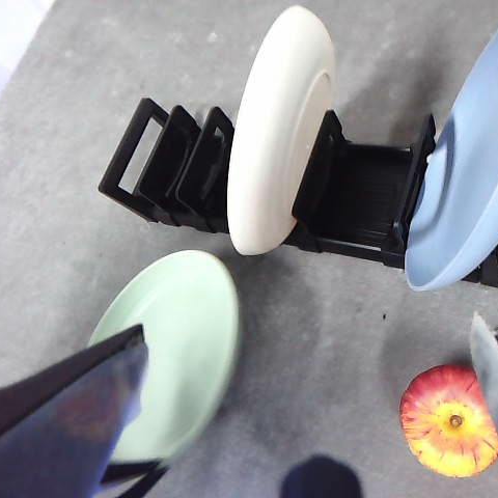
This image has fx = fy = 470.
Input: how much do i slide the jaws over and up or down so they're lined up on the cream-white plate near [280, 129]
Report lengths in centimetres. A rough figure will do. Count left and up as positive.
Output: (2, 3)
Input: how much do i slide the jaws over and up or down so they're lined up on the blue plate near [488, 156]
Report lengths in centimetres. A rough figure will do. Use signs: + is left and up.
Output: (-13, 1)
Input: how much do i slide the jaws over and up or down so they're lined up on the green plate near [176, 343]
Report lengths in centimetres. A rough figure will do. Positive means left and up.
Output: (13, -18)
Input: how much do i slide the jaws over and up or down so they're lined up on the apple near [450, 420]
Report lengths in centimetres. A rough figure will do. Use signs: + is left and up.
Output: (-9, -14)
Input: Report fingertip-to-plate rack near [358, 191] range. Report lengths in centimetres. A rough figure will do.
Output: 33
Input: How much approach distance remains between the fingertips and the apple near [450, 420]? Report lengths in centimetres. A rough figure will do.
Output: 12
Input: What's the remaining forward stroke to the green plate near [176, 343]? Report lengths in centimetres. A rough figure will do.
Output: 27
